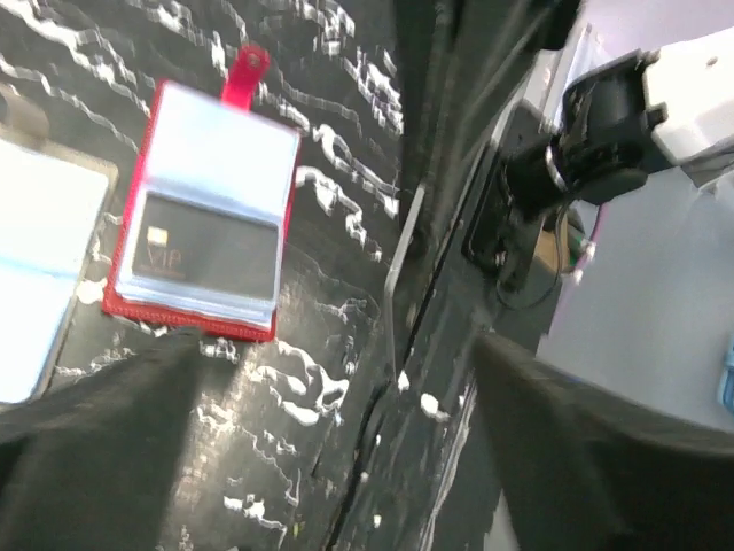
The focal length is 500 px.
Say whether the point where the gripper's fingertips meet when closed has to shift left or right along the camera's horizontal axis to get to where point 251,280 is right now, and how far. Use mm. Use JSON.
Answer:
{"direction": "left", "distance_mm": 56}

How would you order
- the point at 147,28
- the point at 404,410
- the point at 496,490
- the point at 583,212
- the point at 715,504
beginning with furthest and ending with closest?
the point at 583,212
the point at 496,490
the point at 404,410
the point at 147,28
the point at 715,504

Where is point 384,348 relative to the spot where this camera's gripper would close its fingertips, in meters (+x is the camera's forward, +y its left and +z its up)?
(0.195, -0.022, -0.031)

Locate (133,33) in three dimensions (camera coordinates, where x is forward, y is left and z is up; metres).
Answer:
(0.280, 0.135, 0.140)

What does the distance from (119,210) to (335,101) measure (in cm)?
16.7

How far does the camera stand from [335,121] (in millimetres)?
347

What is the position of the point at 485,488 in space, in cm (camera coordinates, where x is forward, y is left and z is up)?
(37.0, -8.8, -15.8)

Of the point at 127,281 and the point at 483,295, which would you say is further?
the point at 483,295

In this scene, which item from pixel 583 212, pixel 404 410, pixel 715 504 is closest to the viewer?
pixel 715 504

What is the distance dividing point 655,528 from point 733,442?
0.015 m

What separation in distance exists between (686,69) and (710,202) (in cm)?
39.5

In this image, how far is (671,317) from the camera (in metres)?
0.546

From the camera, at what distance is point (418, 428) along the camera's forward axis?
34.9 centimetres

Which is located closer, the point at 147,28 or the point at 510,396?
the point at 510,396

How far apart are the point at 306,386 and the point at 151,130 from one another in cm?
17.4

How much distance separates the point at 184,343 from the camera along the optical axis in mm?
130

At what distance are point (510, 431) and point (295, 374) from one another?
20.3 cm

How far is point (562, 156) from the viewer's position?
38.6cm

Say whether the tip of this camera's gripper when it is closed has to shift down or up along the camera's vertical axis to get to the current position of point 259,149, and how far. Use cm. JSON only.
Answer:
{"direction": "up", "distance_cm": 9.5}

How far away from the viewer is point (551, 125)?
0.467 metres

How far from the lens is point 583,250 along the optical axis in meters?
0.471

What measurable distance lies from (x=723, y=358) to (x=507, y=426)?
611mm

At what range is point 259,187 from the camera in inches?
11.55

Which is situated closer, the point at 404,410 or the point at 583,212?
the point at 404,410

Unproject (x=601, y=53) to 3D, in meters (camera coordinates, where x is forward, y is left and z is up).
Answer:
(0.547, -0.254, 0.240)

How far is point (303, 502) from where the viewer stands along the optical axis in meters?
0.294

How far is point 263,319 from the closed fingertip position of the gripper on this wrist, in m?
0.142
